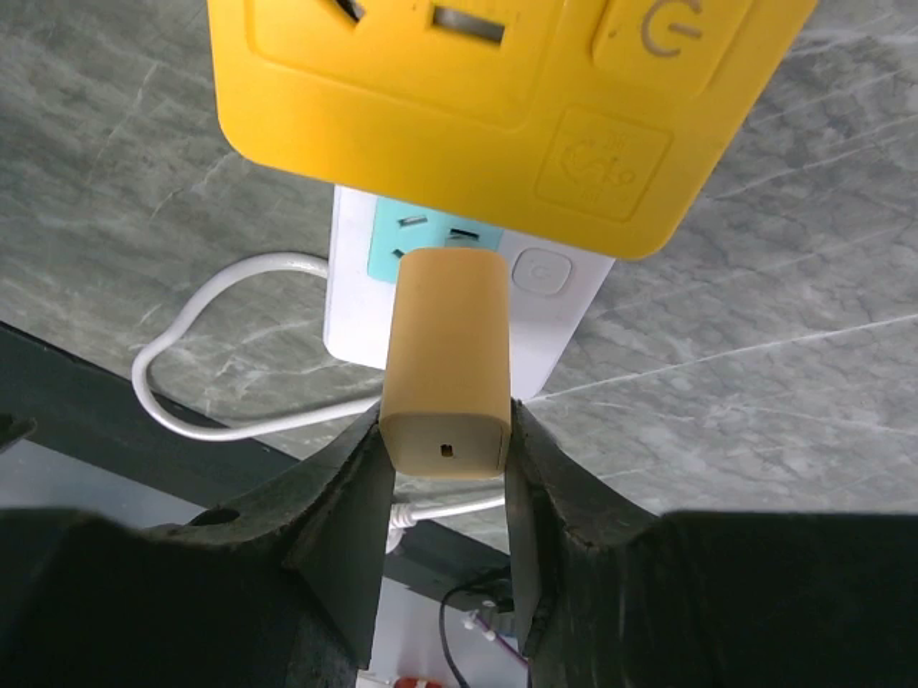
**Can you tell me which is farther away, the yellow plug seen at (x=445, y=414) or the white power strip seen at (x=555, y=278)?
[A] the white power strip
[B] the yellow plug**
A

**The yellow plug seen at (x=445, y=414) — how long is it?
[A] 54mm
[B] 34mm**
A

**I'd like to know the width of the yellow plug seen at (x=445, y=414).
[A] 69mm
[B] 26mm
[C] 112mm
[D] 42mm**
B

